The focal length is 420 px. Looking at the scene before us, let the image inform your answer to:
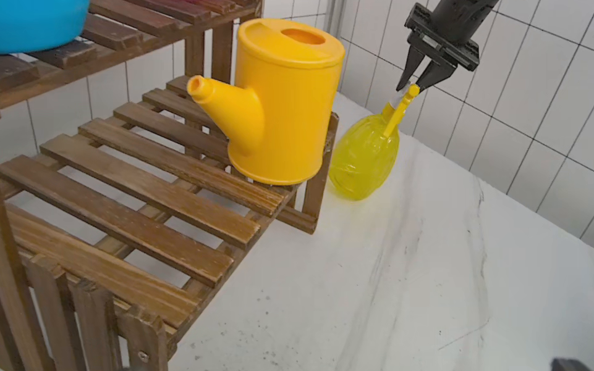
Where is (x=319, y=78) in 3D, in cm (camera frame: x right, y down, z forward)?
(2.1, -8.5, 34.3)

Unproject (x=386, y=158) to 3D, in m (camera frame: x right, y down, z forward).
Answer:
(0.126, -0.036, 0.562)

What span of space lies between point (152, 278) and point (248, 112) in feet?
0.45

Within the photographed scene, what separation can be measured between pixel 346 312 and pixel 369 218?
6.23 inches

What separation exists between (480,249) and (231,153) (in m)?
0.40

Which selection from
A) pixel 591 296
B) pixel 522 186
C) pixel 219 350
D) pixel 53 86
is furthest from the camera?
pixel 522 186

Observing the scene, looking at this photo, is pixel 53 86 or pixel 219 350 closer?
pixel 53 86

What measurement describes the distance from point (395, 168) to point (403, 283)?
0.23 m

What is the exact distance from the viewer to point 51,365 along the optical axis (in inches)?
13.76

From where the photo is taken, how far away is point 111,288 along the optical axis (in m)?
0.27

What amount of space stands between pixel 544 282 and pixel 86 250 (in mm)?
556

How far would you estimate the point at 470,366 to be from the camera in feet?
1.47

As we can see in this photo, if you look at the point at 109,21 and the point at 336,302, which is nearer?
the point at 109,21

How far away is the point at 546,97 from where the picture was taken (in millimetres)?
661

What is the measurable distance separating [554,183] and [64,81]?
74.0 cm

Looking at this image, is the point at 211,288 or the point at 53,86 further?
the point at 211,288

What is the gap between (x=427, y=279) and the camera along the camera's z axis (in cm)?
52.8

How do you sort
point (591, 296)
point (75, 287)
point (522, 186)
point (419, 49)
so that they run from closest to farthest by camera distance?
point (75, 287), point (419, 49), point (591, 296), point (522, 186)

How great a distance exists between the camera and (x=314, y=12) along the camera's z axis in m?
0.88

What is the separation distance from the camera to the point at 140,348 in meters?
0.26

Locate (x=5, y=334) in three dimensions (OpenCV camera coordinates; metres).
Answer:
(-0.214, 0.102, 0.341)

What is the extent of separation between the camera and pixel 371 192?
0.64 meters

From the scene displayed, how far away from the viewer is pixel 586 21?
0.58 meters
